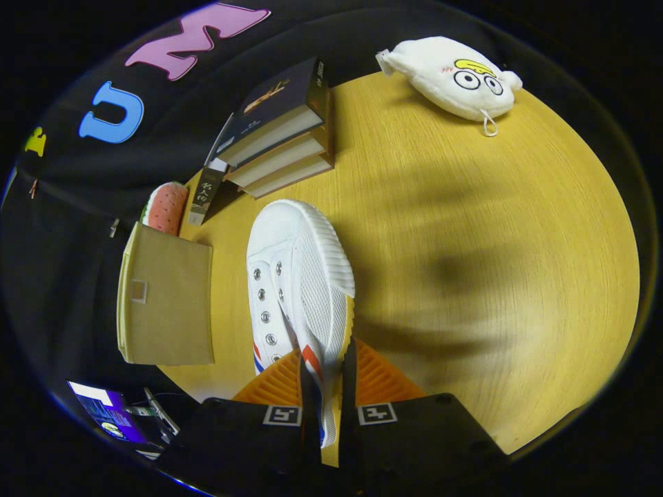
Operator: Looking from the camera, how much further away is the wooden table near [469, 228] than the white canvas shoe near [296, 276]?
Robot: 5.6 centimeters.
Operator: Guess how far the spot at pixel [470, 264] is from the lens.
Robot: 17.7 centimeters.
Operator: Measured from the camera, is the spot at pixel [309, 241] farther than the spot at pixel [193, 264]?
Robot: No.
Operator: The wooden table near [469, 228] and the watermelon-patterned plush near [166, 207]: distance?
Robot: 76.7 centimeters.
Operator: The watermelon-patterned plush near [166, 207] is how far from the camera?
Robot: 57.0 centimeters.
